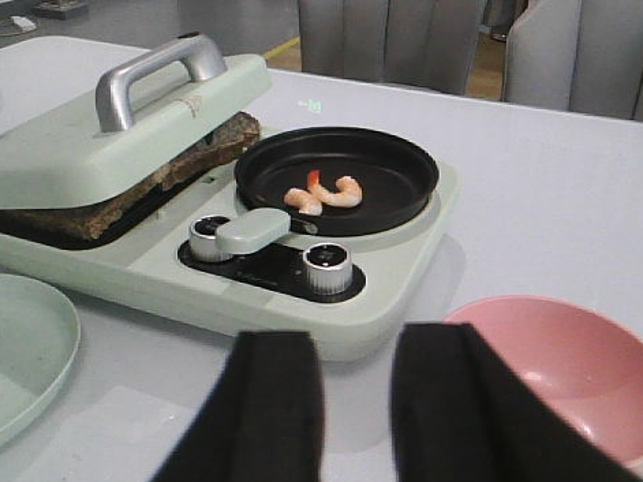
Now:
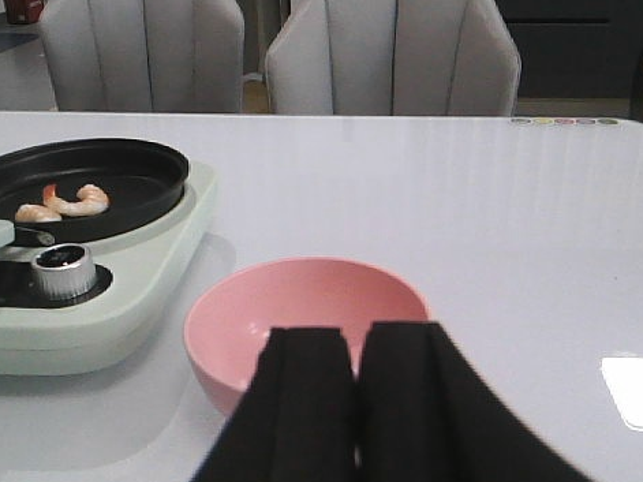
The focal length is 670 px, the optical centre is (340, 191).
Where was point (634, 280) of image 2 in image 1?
out of view
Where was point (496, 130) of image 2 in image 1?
out of view
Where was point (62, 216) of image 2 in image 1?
[322, 204]
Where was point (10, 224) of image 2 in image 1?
[287, 216]
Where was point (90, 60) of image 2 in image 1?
[335, 11]
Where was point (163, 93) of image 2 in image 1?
[396, 47]
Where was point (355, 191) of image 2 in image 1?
[594, 211]
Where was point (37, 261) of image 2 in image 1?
[307, 256]
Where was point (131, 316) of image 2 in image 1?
[379, 323]
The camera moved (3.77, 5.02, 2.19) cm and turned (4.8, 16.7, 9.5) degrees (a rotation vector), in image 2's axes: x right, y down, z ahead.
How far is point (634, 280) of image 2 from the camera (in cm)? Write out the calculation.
Same point in image 1: out of view, so can't triangulate
Depth: about 51.2 cm
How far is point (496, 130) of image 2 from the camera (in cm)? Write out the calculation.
Same point in image 1: out of view, so can't triangulate
Depth: about 84.8 cm
